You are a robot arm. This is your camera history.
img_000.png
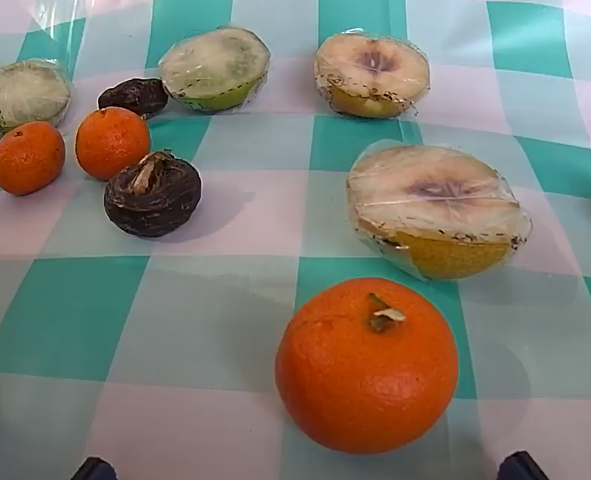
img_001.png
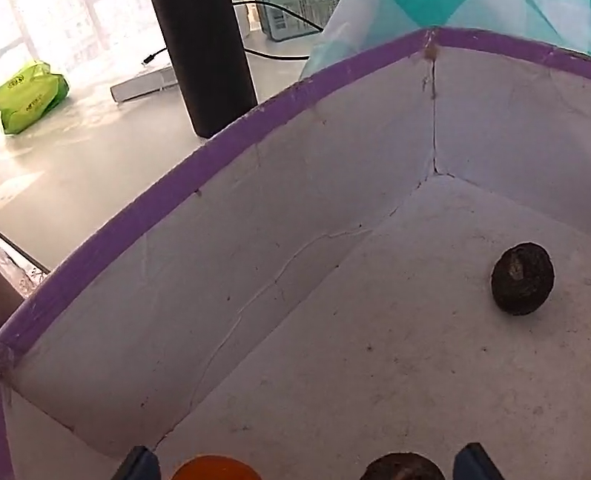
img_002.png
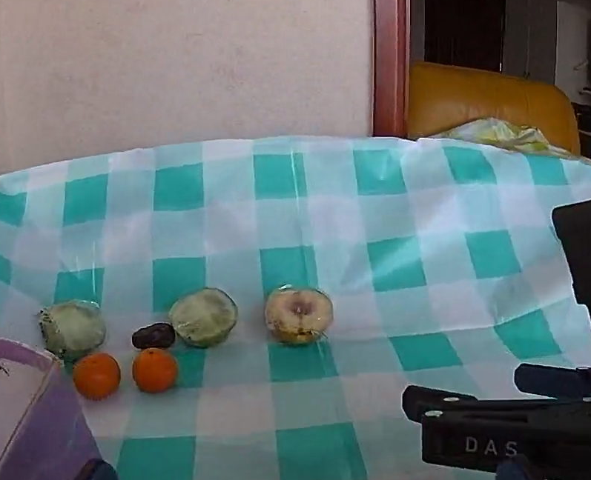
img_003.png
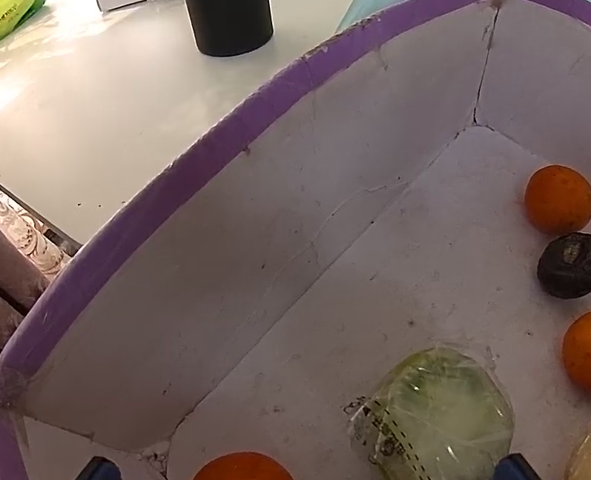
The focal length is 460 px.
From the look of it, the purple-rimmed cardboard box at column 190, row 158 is 13.5cm from the camera.
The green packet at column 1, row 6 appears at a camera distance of 49.7cm.
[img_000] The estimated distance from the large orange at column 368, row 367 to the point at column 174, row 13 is 28.5cm.
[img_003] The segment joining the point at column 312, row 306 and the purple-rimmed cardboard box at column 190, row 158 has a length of 11.6cm.
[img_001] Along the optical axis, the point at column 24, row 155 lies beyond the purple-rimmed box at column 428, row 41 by 28.1cm.
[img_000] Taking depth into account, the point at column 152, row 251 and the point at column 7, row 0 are 30.9cm apart.
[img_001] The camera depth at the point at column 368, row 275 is 27.1cm.
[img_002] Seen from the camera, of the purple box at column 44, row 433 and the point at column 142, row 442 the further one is the point at column 142, row 442.
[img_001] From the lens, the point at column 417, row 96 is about 27.4cm away.
